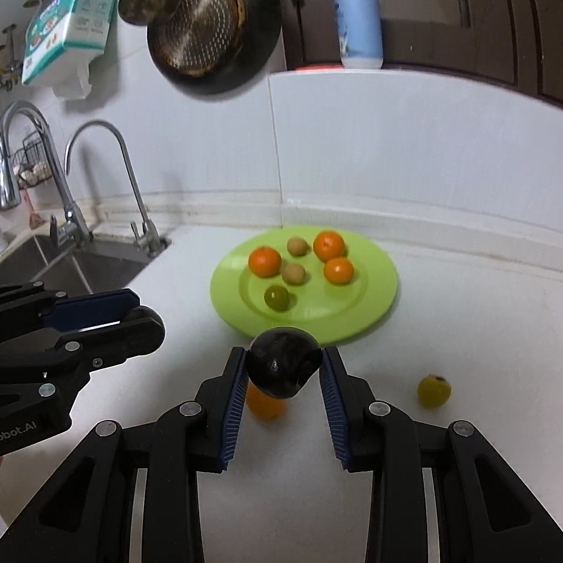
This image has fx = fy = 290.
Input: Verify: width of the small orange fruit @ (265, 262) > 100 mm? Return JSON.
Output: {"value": false}
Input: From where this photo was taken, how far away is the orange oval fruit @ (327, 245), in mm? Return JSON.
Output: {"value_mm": 357}
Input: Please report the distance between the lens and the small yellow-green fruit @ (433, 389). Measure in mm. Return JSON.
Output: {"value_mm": 197}
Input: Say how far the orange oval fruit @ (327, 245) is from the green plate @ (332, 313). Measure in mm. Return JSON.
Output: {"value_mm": 97}
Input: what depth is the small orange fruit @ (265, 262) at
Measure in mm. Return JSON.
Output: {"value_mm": 348}
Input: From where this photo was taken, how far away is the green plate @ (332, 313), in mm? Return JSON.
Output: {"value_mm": 299}
